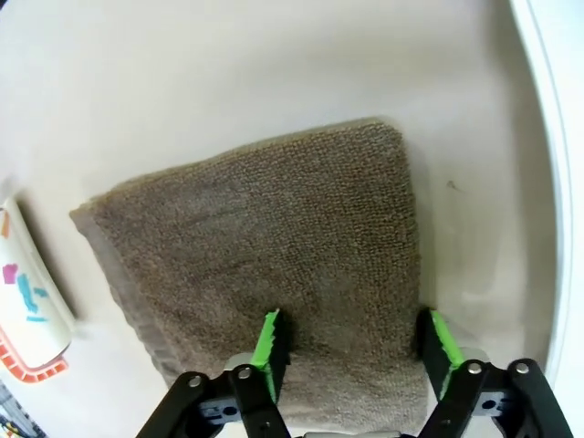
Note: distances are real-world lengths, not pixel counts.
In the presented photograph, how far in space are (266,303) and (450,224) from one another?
82 mm

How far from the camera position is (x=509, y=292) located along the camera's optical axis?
12.1 centimetres

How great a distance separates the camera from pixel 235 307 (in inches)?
5.67

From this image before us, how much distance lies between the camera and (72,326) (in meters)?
0.20

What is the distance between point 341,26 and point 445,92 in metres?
0.04

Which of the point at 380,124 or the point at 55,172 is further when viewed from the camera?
the point at 55,172

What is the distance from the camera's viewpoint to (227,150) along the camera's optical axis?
131 millimetres

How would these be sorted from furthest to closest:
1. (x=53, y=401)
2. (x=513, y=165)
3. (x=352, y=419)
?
(x=53, y=401)
(x=352, y=419)
(x=513, y=165)

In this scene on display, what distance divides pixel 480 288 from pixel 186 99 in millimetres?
147

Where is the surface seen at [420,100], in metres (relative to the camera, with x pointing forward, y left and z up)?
(0.105, -0.047, 0.045)

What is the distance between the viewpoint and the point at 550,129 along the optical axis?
0.09 meters

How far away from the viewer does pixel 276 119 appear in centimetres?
12.1

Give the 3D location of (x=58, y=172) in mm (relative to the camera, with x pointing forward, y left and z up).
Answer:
(161, 133, 33)

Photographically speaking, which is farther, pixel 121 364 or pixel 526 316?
pixel 121 364

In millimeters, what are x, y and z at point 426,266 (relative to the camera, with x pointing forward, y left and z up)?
(127, -57, -15)

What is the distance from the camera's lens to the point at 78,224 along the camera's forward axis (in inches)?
6.07

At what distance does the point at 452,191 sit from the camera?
0.11 metres

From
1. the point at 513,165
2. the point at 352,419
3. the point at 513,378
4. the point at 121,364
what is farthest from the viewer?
the point at 121,364

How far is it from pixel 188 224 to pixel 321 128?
67mm

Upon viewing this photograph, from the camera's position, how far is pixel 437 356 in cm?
10.1

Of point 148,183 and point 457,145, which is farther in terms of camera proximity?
point 148,183

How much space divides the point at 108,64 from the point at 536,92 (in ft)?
0.60

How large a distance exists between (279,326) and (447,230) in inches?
3.01
